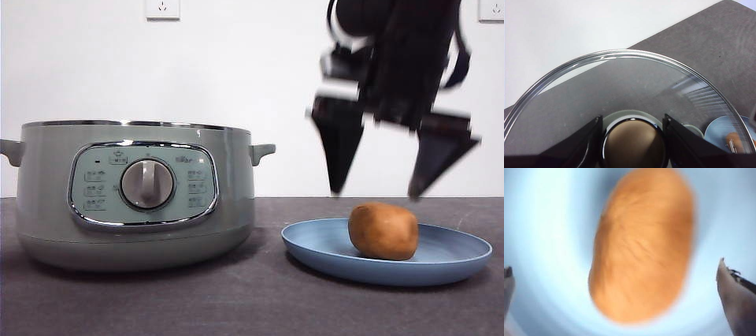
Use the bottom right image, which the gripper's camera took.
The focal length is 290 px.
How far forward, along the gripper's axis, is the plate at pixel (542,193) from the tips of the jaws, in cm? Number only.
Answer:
6.8
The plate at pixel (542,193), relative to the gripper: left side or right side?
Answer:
left
